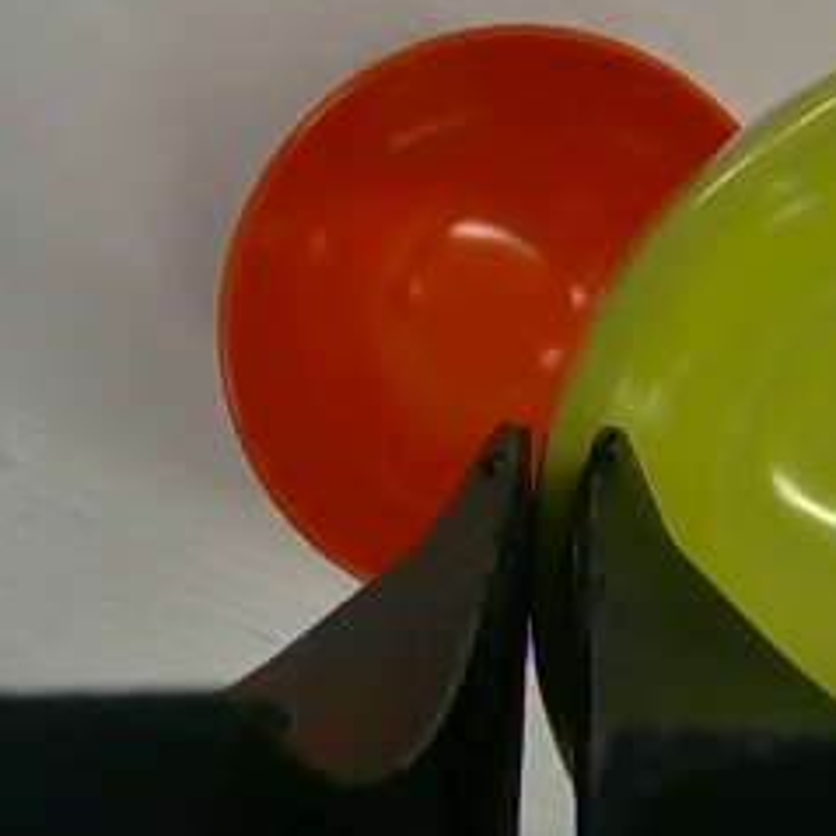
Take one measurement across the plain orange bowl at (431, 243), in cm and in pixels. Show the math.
True size ≈ 10.1 cm
Edge pixels: (277, 501), (572, 33)
Apparent size = √((572 − 277)² + (501 − 33)²) = 553 px
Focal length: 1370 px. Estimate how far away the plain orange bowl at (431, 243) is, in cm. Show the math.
Depth = focal length × true size / apparent size = 1370 × 10.1 / 553 = 25.0 cm
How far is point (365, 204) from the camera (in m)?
0.261
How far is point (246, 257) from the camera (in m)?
0.240
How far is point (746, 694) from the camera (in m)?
0.080
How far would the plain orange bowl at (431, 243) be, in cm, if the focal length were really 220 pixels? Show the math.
Depth = focal length × true size / apparent size = 220 × 10.1 / 553 = 4.0 cm
